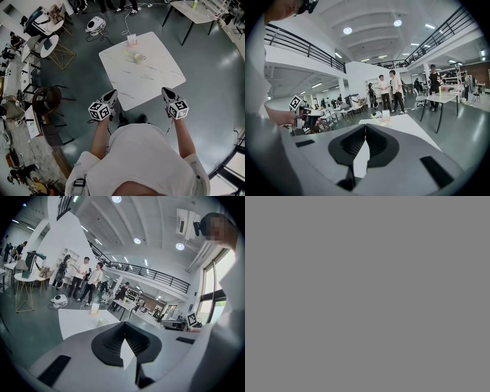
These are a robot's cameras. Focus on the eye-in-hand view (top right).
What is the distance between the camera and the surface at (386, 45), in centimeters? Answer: Roughly 514.9 centimeters
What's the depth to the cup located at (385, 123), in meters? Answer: Roughly 0.518 meters
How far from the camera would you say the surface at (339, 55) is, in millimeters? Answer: Roughly 5055 millimeters
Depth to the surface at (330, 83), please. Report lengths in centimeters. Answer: Roughly 475.3 centimeters
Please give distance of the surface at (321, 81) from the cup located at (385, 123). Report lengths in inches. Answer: Roughly 199.1 inches
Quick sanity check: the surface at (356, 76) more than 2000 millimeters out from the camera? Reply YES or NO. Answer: YES
